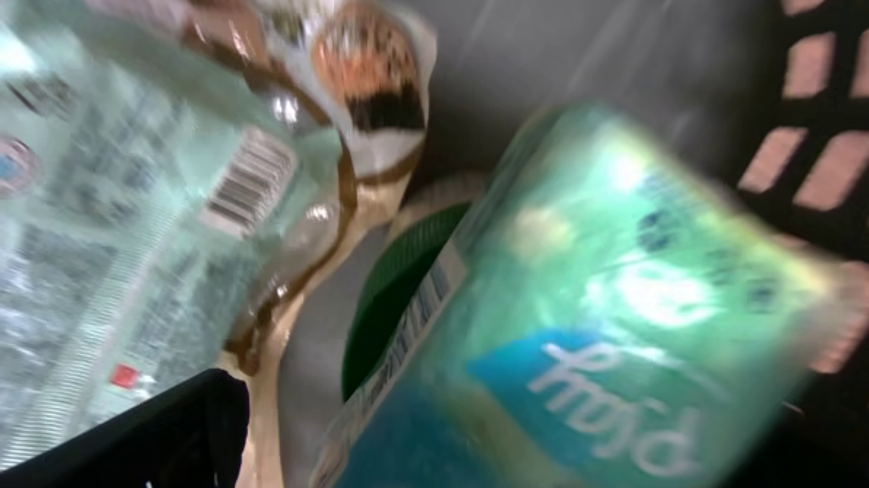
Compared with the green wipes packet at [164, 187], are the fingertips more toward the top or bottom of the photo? Bottom.
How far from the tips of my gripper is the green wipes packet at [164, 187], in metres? Approx. 0.090 m.
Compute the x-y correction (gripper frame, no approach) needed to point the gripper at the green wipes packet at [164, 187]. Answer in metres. Left: 0.075 m / up: 0.030 m.
